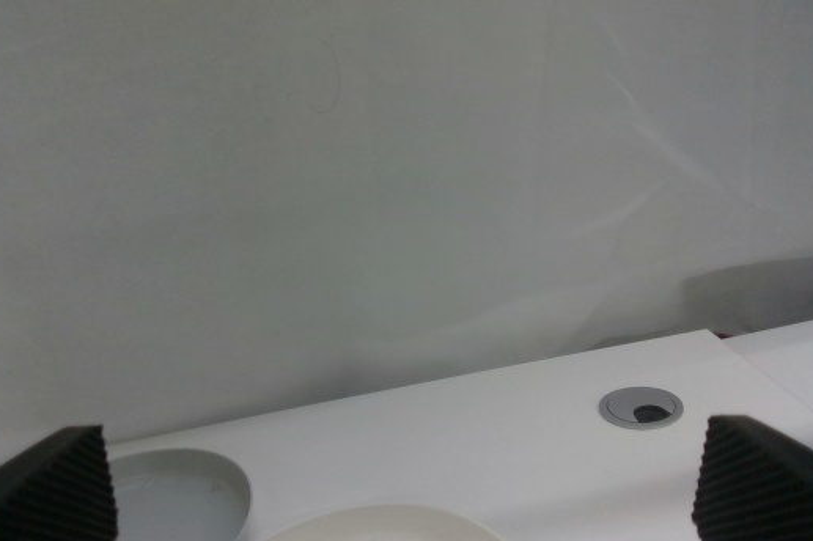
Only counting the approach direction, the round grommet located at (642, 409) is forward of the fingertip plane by 36 centimetres.
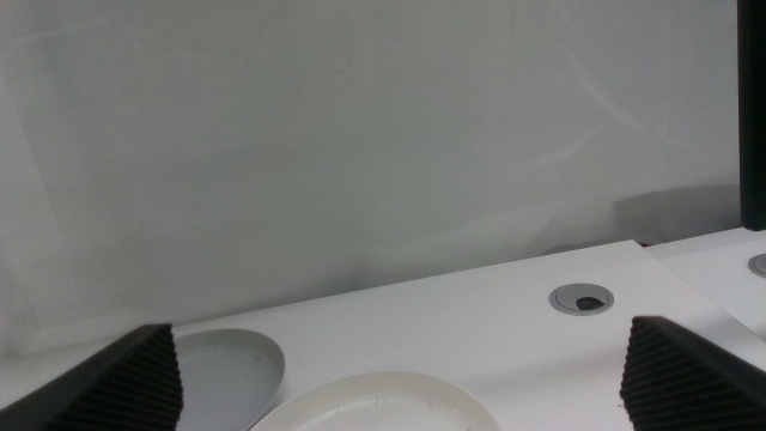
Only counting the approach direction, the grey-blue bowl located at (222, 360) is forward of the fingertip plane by 33 centimetres.
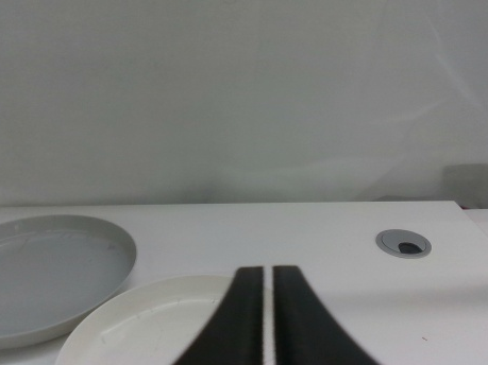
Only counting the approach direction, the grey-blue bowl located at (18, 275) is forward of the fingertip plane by 28 centimetres.
